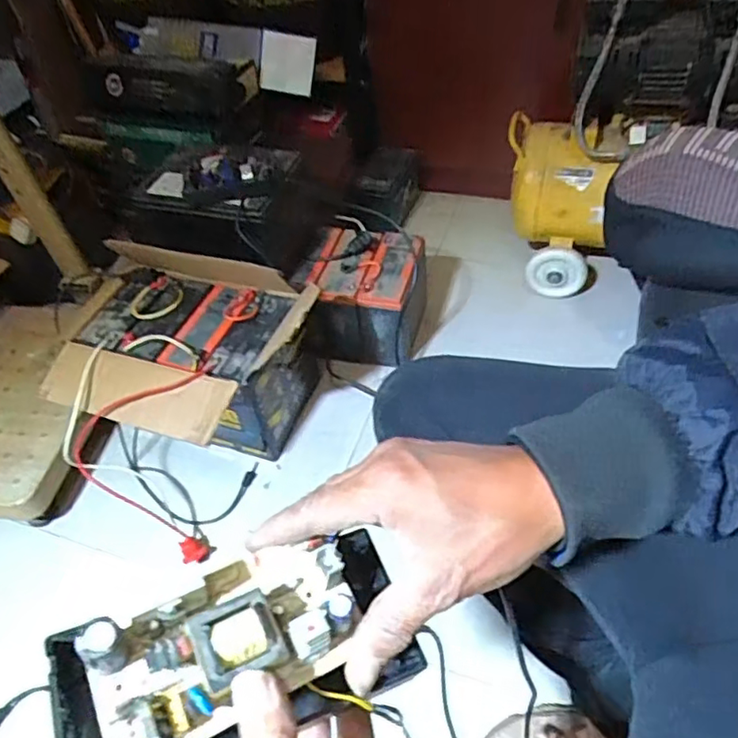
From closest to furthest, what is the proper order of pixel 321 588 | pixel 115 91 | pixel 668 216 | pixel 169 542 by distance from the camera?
pixel 321 588 → pixel 668 216 → pixel 169 542 → pixel 115 91

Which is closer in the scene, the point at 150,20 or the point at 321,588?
the point at 321,588

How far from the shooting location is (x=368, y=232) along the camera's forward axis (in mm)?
1056

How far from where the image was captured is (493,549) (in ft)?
0.927

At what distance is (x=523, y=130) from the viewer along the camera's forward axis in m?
1.093

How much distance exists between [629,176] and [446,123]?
556 mm

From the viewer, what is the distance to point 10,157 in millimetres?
918

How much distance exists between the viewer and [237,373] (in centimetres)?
84.3

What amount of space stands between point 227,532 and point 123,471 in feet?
0.601

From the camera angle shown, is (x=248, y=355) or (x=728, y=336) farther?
(x=248, y=355)

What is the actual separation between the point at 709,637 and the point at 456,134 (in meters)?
1.189

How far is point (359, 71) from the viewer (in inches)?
47.49

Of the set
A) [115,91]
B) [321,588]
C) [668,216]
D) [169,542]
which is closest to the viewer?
[321,588]

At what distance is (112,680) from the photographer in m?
0.273

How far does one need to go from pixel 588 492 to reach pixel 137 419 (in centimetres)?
69.2

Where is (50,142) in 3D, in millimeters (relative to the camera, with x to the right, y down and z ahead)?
(-702, -500, 1317)

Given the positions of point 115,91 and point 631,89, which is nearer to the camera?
point 631,89

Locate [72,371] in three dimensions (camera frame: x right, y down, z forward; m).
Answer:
(-0.432, 0.004, 0.871)

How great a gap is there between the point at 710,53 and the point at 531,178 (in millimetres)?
302

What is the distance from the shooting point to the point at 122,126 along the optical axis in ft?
3.698

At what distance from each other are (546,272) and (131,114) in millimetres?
817

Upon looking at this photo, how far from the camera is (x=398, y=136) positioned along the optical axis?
4.668 ft

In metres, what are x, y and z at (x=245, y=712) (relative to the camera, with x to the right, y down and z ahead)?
(-0.053, 0.148, 0.259)
